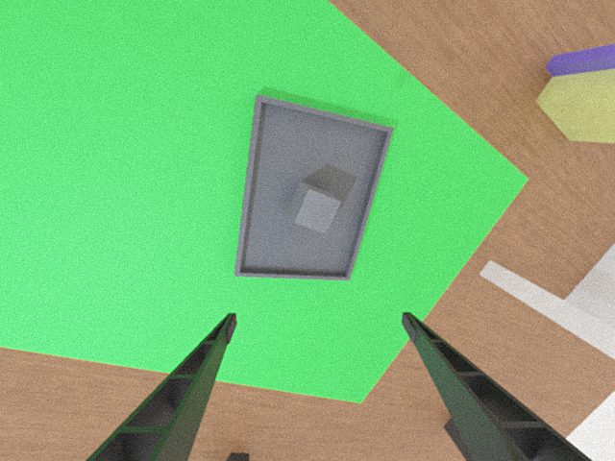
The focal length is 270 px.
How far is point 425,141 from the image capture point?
427mm

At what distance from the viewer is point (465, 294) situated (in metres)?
1.68

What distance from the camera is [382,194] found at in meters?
0.44

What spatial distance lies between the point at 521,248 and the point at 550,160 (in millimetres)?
529

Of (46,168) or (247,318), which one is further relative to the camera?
(247,318)

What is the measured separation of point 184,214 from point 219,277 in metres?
0.11

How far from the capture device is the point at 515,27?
3.658ft

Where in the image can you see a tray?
[319, 163]

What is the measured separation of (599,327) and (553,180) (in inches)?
31.50

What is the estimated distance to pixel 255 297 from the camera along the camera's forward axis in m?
0.46

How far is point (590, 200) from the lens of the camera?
1.64 m

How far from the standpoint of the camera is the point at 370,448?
2.08 meters

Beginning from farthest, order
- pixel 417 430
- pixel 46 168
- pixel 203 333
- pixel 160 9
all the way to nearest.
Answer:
pixel 417 430 → pixel 203 333 → pixel 46 168 → pixel 160 9

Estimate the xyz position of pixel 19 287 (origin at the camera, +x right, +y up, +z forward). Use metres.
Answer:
(-0.384, -0.076, 0.356)

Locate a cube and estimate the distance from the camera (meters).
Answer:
[313,207], 0.362 meters

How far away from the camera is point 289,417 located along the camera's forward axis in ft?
5.55

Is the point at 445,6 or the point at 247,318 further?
the point at 445,6

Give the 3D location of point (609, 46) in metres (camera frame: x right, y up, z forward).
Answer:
(1.160, 0.706, 1.023)

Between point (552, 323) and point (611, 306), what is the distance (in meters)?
0.39
